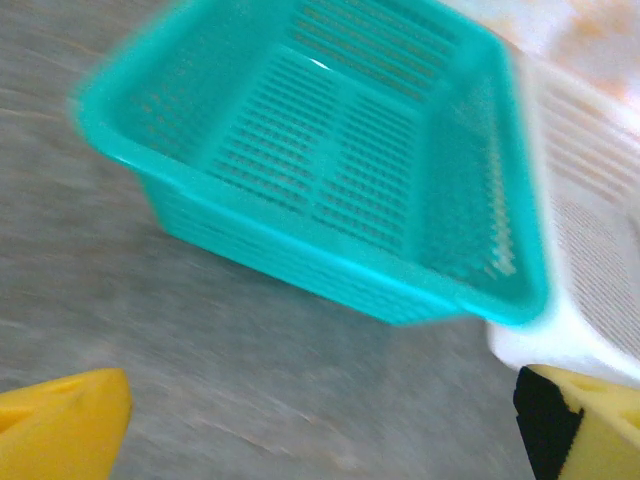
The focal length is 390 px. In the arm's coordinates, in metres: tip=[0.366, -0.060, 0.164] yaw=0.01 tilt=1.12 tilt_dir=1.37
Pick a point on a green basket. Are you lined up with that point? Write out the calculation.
Green basket: at (329, 169)
Where the gripper would land if lowered vertically: (210, 459)
Error right in the image ≈ 0.067 m
Error up in the image ≈ 0.233 m
Image right, in the arm's axes = (cos(yaw), sin(yaw)) = (cos(0.01), sin(0.01)) = (1.000, 0.010)
Image up, in the arm's axes = (-sin(yaw), cos(yaw)) = (-0.010, 1.000)
Move = error right · image right + error up · image up = 0.067 · (1.000, 0.010) + 0.233 · (-0.010, 1.000) = (0.065, 0.234) m
New position = tip + move = (0.366, -0.060) + (0.065, 0.234) = (0.431, 0.174) m
Distance to move = √(0.065² + 0.234²) = 0.243 m
Lined up (within 0.02 m)? 0.243 ≥ 0.02, so no
